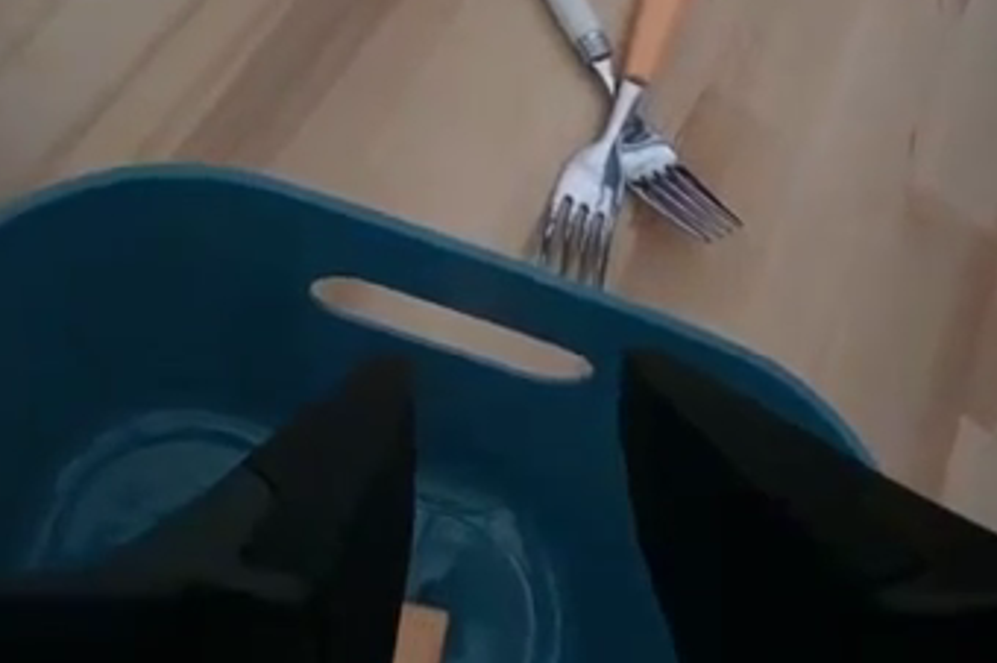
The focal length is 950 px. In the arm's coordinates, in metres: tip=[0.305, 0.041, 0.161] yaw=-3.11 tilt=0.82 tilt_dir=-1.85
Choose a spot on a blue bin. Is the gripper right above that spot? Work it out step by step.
Blue bin: pixel (98, 353)
Going straight down, the gripper lands at: (288, 551)
Gap right in the picture: about -0.053 m
Gap up in the picture: about 0.035 m
Picture right, in the arm's axes = (cos(yaw), sin(yaw)) = (cos(-3.11), sin(-3.11)) = (-1.000, -0.032)
Picture up, in the arm's axes = (-sin(yaw), cos(yaw)) = (0.032, -1.000)
Move = gap right * picture right + gap up * picture up = -0.053 * (-1.000, -0.032) + 0.035 * (0.032, -1.000) = (0.054, -0.033) m
Target = tip + move = (0.305, 0.041) + (0.054, -0.033) = (0.359, 0.008) m
Length of the move = sqrt(0.054^2 + (-0.033)^2) = 0.063 m
Lined up (within 0.02 m)? 0.063 >= 0.02, so no
